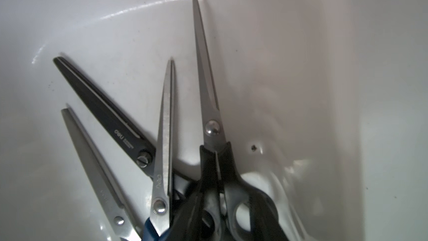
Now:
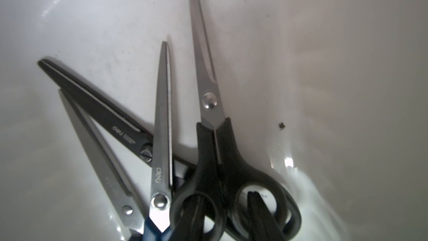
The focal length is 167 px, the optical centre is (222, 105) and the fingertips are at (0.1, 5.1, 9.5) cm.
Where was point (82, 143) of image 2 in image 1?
[79, 154]
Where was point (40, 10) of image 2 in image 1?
[36, 47]
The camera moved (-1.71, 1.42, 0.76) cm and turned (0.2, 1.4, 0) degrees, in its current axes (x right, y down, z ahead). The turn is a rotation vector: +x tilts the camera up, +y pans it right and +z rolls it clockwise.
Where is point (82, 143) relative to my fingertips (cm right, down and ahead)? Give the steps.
Same point in image 1: (79, 154)
Lens distortion: small, but non-square pixels can throw off triangulation
Estimated depth ≈ 10.0 cm
Right of the camera ≈ -8.4 cm
Down from the camera ≈ 2.1 cm
Offset = (right, down, depth) − fingertips = (-8.4, 2.1, 10.0) − (0.1, 5.1, 9.5) = (-8.5, -3.0, 0.5) cm
Between the fingers? no
